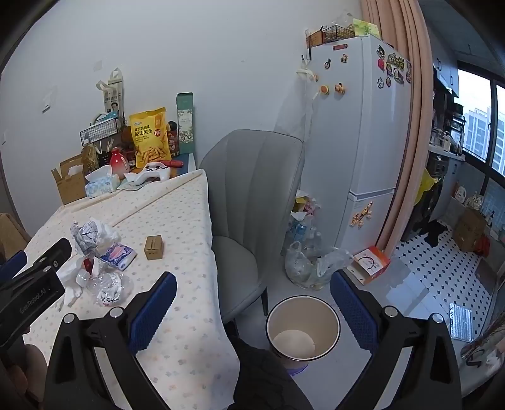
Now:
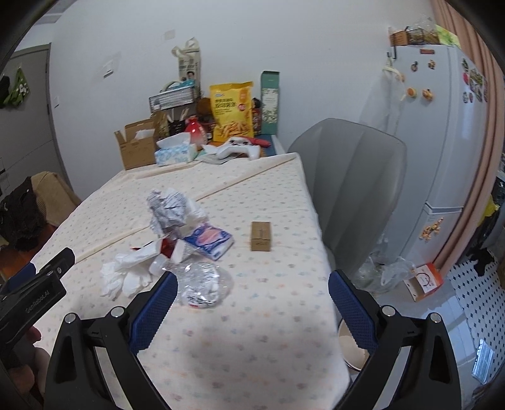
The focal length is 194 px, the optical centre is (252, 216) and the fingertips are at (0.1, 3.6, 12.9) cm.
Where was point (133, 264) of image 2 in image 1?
[66, 279]
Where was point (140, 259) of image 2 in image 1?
[69, 273]
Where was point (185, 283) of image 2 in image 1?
[99, 288]
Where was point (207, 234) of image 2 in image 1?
[115, 251]
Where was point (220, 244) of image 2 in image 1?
[124, 257]
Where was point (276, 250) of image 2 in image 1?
[166, 257]
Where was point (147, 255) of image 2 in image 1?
[72, 270]
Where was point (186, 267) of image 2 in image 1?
[100, 277]
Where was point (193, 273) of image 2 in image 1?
[104, 281]
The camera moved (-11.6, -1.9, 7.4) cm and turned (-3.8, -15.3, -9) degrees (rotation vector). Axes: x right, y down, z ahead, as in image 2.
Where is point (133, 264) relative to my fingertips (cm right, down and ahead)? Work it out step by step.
Same point in image 1: (66, 279)
Lens distortion: too large to triangulate
Depth ~ 21.8 cm
Right of the camera ~ -16.0 cm
Down from the camera ~ 6.5 cm
From the fingertips = (right, down, depth) - fingertips = (-16.0, 6.5, 21.8) - (0.1, 3.6, 12.9) = (-16.1, 2.9, 8.9) cm
Would the fingertips close on that exact spot? no
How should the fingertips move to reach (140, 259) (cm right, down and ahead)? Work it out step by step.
Same point in image 1: (69, 273)
Lens distortion: too large to triangulate
Depth ~ 21.8 cm
Right of the camera ~ -14.5 cm
Down from the camera ~ 5.6 cm
From the fingertips = (right, down, depth) - fingertips = (-14.5, 5.6, 21.8) - (0.1, 3.6, 12.9) = (-14.6, 2.0, 8.9) cm
Would the fingertips close on that exact spot? no
